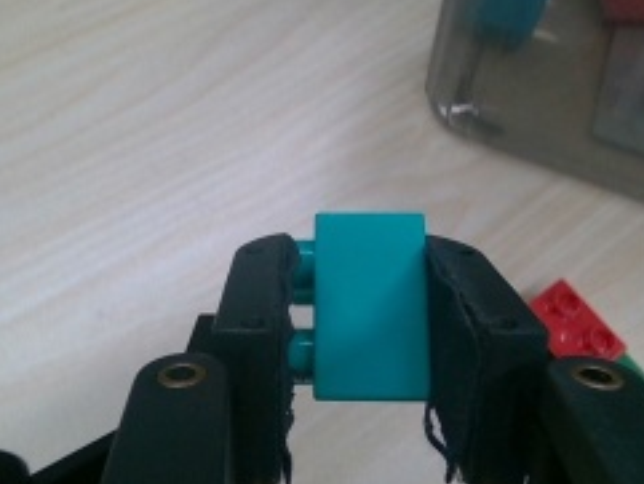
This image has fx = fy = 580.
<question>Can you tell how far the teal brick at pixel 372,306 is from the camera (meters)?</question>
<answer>0.100 meters.</answer>
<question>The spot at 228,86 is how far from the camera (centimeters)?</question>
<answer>25.8 centimeters.</answer>
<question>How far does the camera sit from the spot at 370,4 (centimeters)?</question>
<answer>28.2 centimeters.</answer>
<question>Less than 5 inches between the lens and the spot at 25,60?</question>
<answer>No.</answer>
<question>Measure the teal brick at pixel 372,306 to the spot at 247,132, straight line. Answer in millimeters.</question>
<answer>164 millimeters.</answer>
